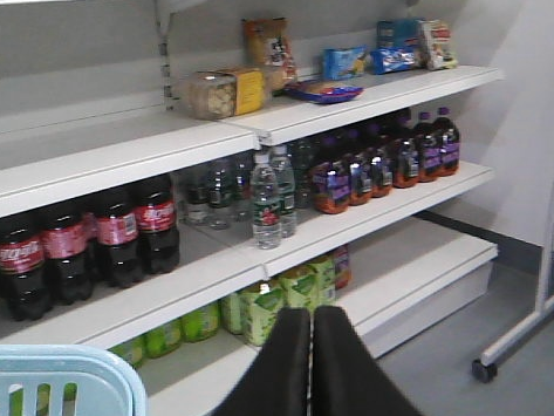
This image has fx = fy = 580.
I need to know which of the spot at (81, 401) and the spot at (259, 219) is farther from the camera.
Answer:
spot at (259, 219)
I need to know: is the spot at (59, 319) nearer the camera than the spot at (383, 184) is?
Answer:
yes
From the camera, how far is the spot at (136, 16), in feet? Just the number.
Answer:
4.3
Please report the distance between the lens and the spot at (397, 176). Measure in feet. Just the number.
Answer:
5.3
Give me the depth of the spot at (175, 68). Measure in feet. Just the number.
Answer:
4.5
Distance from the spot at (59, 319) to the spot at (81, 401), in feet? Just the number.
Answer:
2.6
